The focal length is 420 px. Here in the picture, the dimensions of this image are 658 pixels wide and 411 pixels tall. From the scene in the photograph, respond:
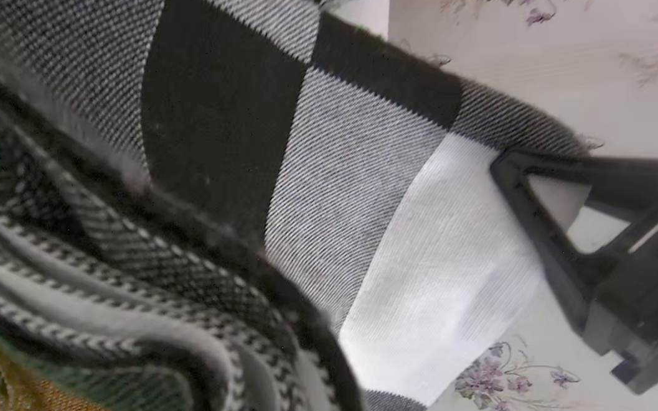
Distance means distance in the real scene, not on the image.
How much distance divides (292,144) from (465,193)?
0.322 feet

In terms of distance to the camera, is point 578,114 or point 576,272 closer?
point 576,272

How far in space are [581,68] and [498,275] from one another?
33.7 cm

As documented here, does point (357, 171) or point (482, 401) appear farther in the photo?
point (482, 401)

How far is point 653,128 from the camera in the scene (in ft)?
1.528

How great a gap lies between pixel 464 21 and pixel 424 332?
1.374ft

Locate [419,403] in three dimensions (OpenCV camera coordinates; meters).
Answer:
(0.055, 0.118, 0.267)

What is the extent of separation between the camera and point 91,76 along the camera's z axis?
126 millimetres

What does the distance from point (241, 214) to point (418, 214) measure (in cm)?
9.7

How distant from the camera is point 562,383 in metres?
0.507

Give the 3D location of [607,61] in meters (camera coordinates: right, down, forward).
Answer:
(0.266, -0.129, 0.484)

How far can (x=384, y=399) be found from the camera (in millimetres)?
250

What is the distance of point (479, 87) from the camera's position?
233 millimetres

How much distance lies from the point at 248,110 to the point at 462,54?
441 mm

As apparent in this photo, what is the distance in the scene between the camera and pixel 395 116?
0.219 meters

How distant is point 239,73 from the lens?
173 millimetres

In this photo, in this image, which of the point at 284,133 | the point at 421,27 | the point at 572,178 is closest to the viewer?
the point at 284,133

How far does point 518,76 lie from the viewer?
0.525 m

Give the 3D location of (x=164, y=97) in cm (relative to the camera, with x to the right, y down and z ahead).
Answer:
(-6.1, -3.7, 15.0)

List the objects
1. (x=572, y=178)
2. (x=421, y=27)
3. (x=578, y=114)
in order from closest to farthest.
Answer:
(x=572, y=178) < (x=578, y=114) < (x=421, y=27)

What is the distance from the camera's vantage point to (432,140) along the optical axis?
0.750 feet

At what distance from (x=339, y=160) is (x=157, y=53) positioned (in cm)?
9.7
